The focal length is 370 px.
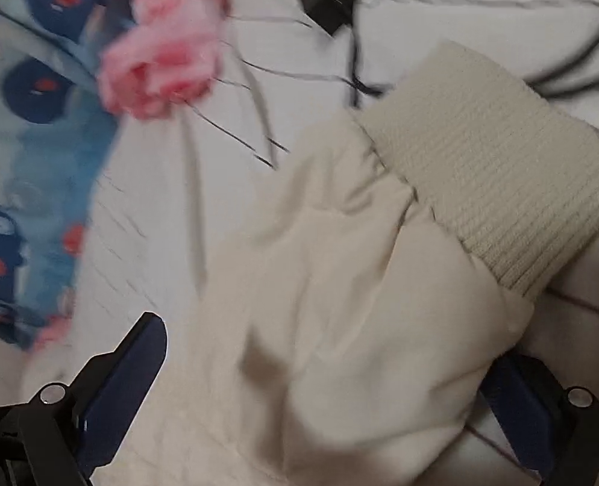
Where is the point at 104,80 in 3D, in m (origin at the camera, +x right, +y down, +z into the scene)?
(-0.308, -0.247, 0.482)

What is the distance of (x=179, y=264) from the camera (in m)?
0.376

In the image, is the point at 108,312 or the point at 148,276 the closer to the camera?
the point at 148,276

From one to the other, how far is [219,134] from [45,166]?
2.239ft

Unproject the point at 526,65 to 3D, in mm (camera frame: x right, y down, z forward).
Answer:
(97, -74, 124)

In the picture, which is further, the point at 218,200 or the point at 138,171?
the point at 138,171

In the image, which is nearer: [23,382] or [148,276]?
[148,276]

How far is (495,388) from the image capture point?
90 mm

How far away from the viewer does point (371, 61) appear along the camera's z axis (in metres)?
0.204

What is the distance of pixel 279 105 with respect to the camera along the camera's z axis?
0.947ft

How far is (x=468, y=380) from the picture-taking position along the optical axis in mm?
91

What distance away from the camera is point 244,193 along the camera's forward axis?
30.1 centimetres

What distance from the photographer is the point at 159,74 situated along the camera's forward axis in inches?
17.11

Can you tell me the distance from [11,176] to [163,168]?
60.5 cm

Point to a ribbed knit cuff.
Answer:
(501, 177)

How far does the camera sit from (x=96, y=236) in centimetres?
72.0

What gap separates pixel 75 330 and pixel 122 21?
75.6 cm

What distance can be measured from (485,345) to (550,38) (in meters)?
0.129
